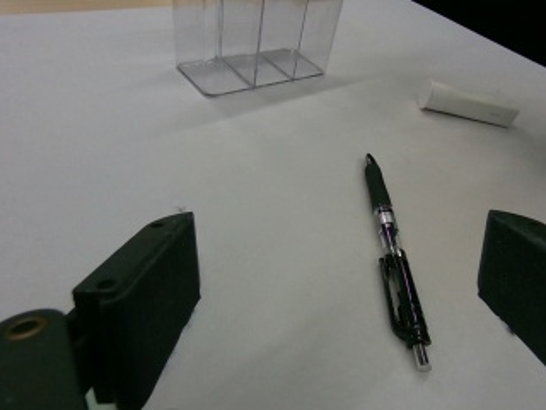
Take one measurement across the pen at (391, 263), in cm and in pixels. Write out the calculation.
Actual size: about 1.4 cm
Edges: (381, 266), (407, 259)
Size in pixels = sqrt((407 - 381)^2 + (266 - 259)^2) = 27 px
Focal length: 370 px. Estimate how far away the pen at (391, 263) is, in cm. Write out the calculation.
Depth = focal length * actual size / size in pixels = 370 * 1.4 / 27 = 19.2 cm
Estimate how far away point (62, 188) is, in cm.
19.9
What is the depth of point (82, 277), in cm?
16.6
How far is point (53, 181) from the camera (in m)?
0.201
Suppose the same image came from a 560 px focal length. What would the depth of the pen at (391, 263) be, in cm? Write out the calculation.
Depth = focal length * actual size / size in pixels = 560 * 1.4 / 27 = 29.0 cm
